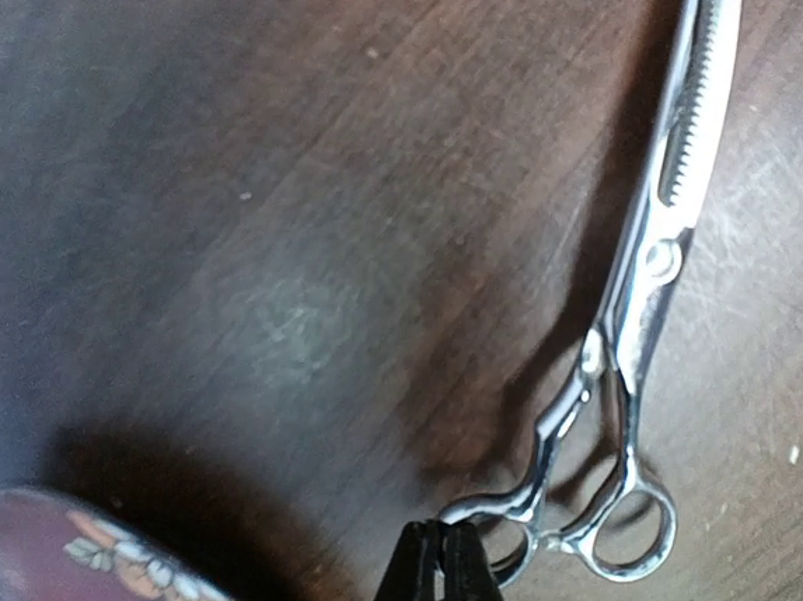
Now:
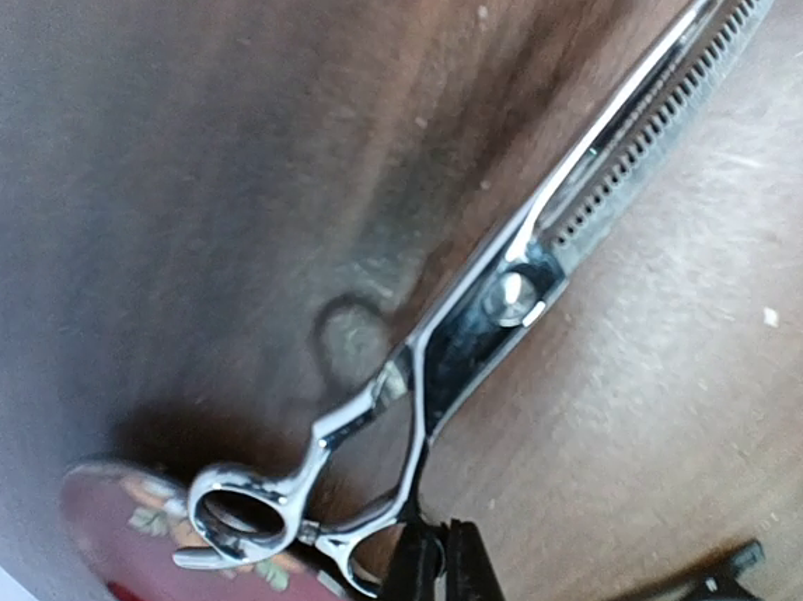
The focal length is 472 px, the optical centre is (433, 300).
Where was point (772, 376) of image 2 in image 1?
[782, 498]
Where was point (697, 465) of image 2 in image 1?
[697, 569]
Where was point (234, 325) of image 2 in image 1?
[262, 381]
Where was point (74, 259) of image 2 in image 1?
[57, 247]
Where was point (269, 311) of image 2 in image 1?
[314, 376]
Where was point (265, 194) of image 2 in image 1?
[350, 242]
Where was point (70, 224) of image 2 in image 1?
[61, 202]
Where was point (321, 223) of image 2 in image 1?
[413, 294]
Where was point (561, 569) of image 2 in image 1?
out of view
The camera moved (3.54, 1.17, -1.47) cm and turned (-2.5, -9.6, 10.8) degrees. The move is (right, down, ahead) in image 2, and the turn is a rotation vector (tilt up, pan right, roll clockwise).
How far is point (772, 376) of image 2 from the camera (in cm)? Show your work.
Match in image 1: (782, 498)
Lens distortion: too large to triangulate
Depth by eye ≈ 9.8 cm
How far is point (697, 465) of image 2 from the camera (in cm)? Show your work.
Match in image 1: (697, 569)
Lens distortion: too large to triangulate
Depth by eye ≈ 11.1 cm
